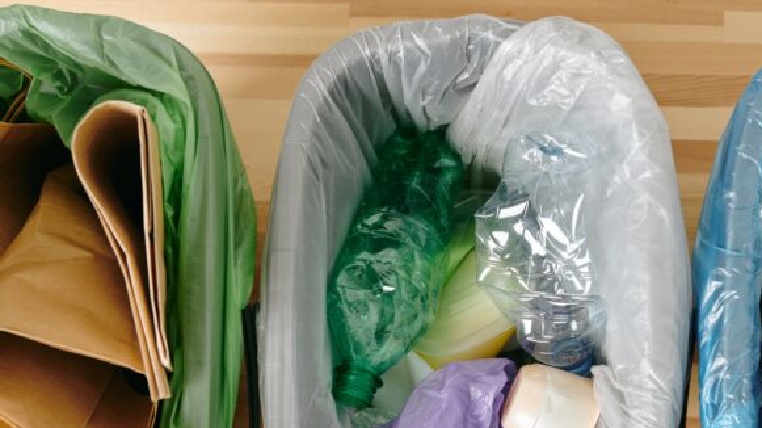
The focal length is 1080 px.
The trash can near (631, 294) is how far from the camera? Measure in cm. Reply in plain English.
That's 76.8 centimetres.
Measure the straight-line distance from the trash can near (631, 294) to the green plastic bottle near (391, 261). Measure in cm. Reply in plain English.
Approximately 18.9 centimetres.
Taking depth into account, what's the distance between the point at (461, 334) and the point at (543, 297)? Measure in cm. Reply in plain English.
My estimate is 7.9 centimetres.
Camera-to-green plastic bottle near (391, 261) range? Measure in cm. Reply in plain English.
Around 83.2 centimetres.
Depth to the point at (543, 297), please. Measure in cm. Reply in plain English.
Around 84.4 centimetres.
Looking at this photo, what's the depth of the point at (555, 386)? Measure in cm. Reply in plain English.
That's 80.0 centimetres.
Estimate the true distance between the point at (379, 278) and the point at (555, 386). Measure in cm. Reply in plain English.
15.8 centimetres
